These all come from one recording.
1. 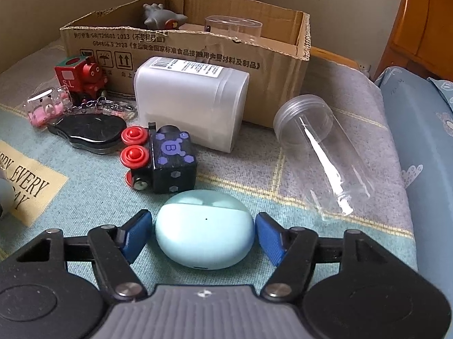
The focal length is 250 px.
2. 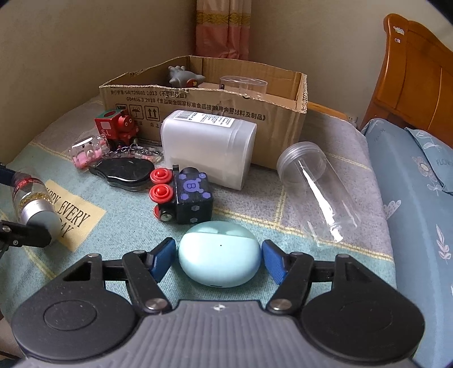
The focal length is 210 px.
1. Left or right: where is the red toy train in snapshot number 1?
left
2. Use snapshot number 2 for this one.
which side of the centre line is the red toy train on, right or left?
left
